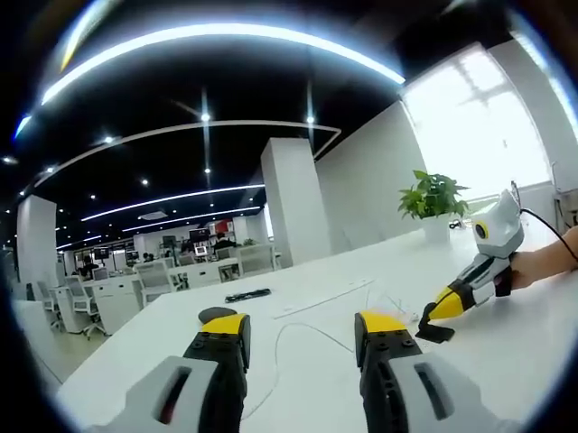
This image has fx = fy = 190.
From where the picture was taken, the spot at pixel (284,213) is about 250 cm away.
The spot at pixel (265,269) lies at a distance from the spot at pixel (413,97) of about 271 cm.
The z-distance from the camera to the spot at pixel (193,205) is 450 cm.
